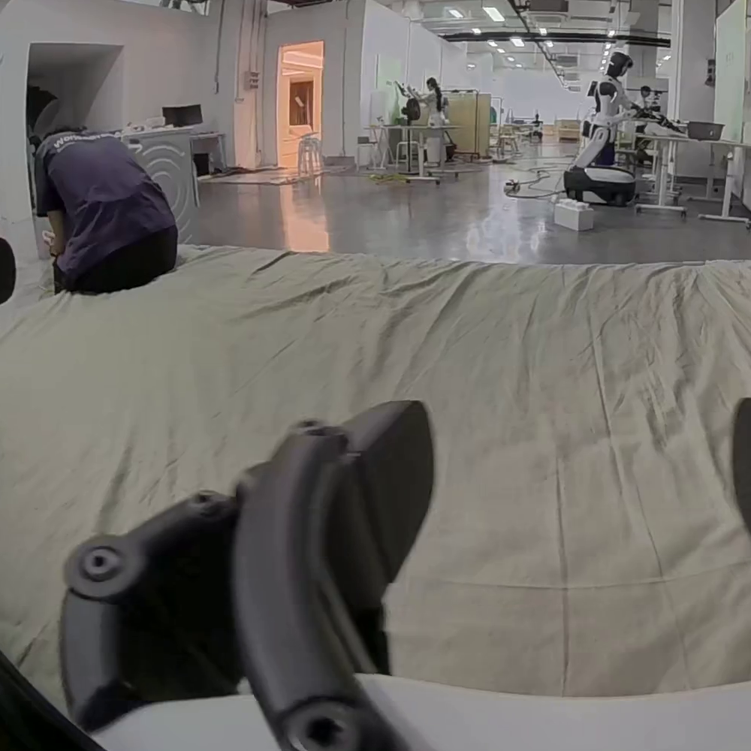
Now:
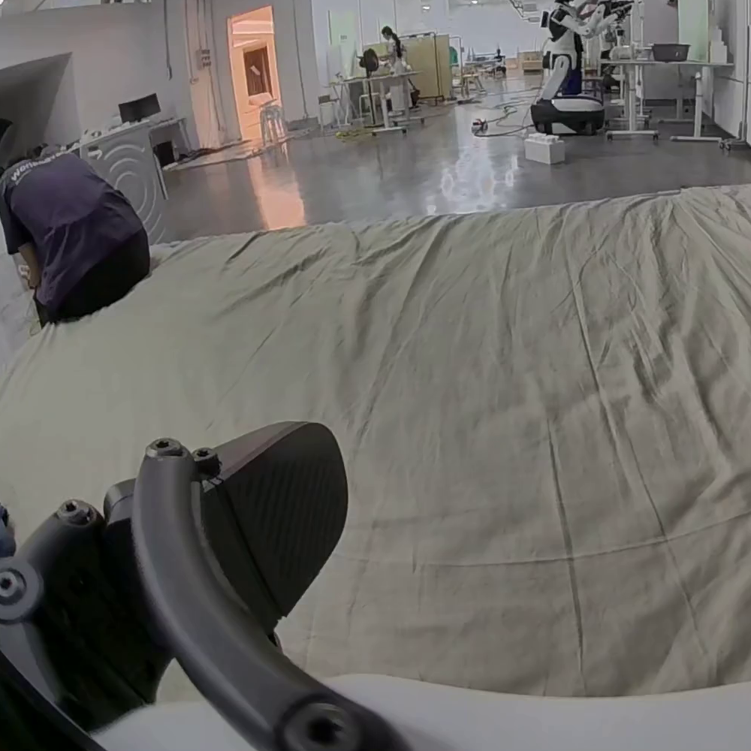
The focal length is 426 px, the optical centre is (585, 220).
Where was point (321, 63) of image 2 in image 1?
[364, 105]
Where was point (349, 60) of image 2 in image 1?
[392, 106]
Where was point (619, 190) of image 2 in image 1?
[645, 258]
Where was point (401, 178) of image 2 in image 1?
[429, 227]
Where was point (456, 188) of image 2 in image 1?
[481, 243]
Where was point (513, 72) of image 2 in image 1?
[549, 138]
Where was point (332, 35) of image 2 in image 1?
[378, 79]
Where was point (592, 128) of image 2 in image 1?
[622, 199]
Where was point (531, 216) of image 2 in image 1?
[558, 272]
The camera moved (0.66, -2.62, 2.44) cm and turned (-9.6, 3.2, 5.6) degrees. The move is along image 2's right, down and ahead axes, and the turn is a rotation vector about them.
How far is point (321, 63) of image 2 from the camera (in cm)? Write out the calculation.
Same point in image 1: (364, 105)
Lens distortion: too large to triangulate
Depth by eye ~ 558.8 cm
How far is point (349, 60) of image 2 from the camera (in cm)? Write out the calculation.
Same point in image 1: (392, 106)
Lens distortion: too large to triangulate
Depth by eye ~ 618.6 cm
